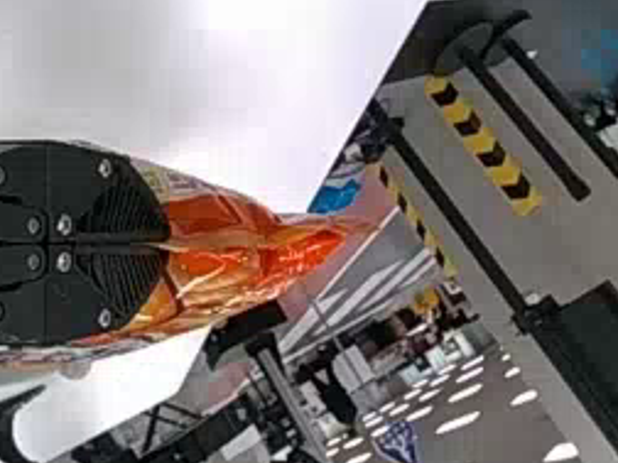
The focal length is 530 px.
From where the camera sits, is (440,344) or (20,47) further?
(440,344)

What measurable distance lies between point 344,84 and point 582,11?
9.566ft

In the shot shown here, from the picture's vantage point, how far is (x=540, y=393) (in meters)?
2.571

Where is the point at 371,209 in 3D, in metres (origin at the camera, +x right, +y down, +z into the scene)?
(0.421, -0.147, 3.541)

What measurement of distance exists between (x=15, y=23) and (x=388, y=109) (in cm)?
240.5

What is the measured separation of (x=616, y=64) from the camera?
14.064 feet

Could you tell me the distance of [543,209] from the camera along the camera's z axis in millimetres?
2345

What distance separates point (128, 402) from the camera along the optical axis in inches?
63.99

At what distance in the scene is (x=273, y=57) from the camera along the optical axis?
0.475m

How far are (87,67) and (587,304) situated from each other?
1.576 m

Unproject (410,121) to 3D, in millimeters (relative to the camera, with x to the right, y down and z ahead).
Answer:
(527, -570, 2732)

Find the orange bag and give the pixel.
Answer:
(234, 255)

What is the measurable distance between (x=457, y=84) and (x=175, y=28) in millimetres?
2392

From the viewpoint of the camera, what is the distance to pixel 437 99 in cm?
256.1

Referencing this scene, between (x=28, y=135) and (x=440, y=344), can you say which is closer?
(x=28, y=135)

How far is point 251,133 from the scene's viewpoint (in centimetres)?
56.6

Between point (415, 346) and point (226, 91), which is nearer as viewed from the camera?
point (226, 91)

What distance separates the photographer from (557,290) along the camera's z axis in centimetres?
233.0
